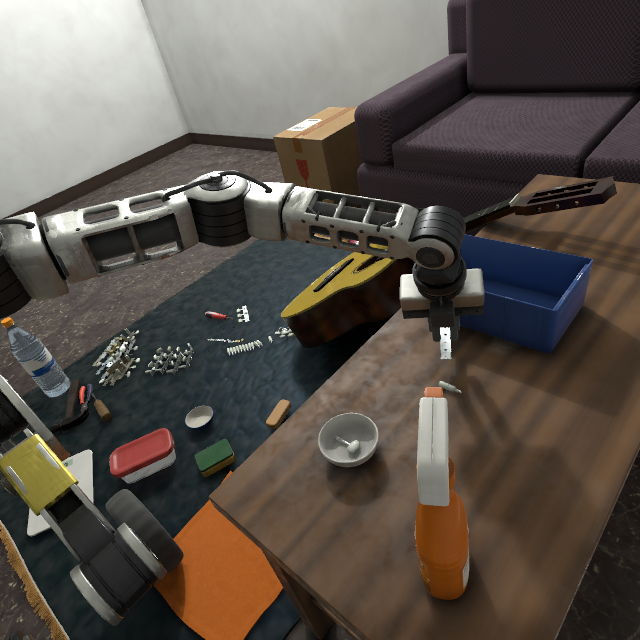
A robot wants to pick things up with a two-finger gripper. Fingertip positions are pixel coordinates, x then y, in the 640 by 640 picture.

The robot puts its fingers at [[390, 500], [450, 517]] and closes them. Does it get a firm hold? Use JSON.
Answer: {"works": false, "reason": "misses"}

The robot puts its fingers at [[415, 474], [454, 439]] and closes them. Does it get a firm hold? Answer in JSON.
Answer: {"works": false, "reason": "finger_hits_object"}

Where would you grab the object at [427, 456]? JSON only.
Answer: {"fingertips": [[408, 447], [462, 450]]}

